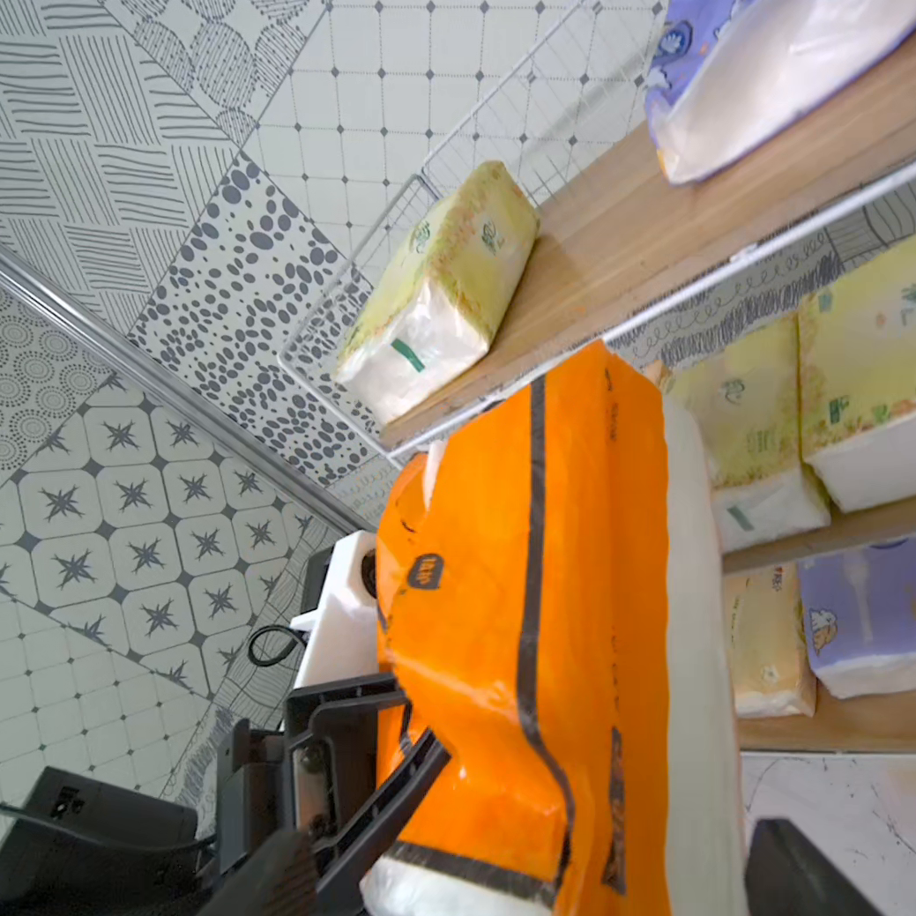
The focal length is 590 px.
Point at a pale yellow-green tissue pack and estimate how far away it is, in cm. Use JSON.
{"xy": [431, 314], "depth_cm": 27.7}
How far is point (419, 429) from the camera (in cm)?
33.0
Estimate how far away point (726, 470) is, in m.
0.303
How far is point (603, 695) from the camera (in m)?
0.122
